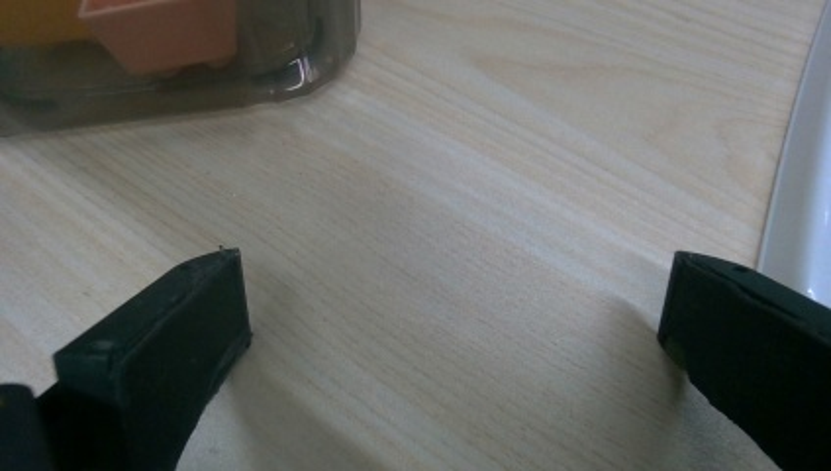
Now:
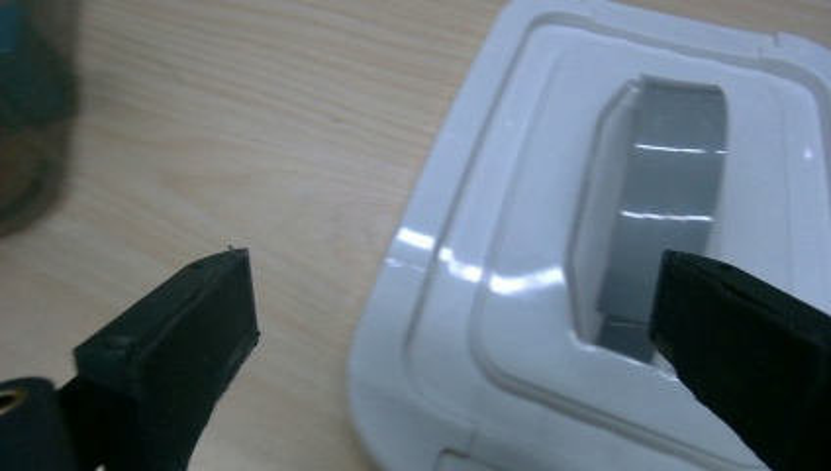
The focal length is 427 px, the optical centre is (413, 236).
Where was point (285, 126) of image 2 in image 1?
[618, 18]
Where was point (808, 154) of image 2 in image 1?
out of view
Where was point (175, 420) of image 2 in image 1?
on the gripper
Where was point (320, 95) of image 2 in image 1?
out of view
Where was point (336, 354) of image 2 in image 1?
hidden
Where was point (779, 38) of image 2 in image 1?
out of view
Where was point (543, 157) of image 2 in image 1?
out of view
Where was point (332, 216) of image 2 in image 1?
[714, 132]
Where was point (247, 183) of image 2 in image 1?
[586, 78]
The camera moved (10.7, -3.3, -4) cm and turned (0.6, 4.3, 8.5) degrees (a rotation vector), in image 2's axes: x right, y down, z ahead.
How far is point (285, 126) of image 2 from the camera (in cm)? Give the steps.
Match in image 1: (618, 18)
Lens distortion: small
Without the rotation = (618, 18) rotated by (-0.6, -4.3, -8.5) degrees = (547, 5)
Disparity in x = 547 - 285 = 262 px
Pixels from centre = 547 - 413 = 134 px
Depth = (focal length × move right - pixels from centre × move ahead) / disparity = (427 × 10.7 - 134 × (-4)) / 262 = (4568.9 - (-536)) / 262 = 5104.9 / 262 = 19.5 cm
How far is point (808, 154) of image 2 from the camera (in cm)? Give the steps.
Match in image 1: out of view, so can't triangulate
Depth by eye ≈ 18.5 cm
